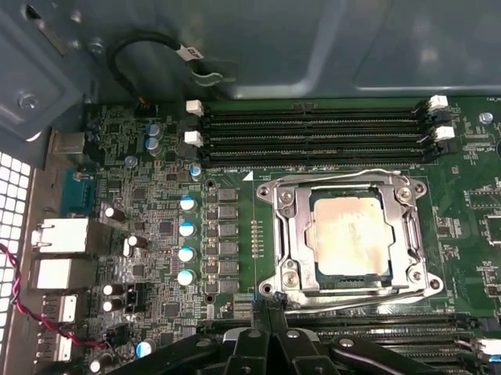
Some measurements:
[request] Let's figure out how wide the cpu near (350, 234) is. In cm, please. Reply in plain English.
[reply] Edge to edge, the cpu near (350, 234) spans 4.9 cm.
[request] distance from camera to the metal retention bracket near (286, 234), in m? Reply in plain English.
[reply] Looking through the camera, the metal retention bracket near (286, 234) is about 0.175 m away.
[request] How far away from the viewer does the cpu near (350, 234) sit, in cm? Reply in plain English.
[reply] Looking through the camera, the cpu near (350, 234) is about 17.2 cm away.
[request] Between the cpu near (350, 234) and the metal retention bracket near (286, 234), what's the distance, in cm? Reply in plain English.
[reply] Straight-line distance, the cpu near (350, 234) to the metal retention bracket near (286, 234): 3.5 cm.
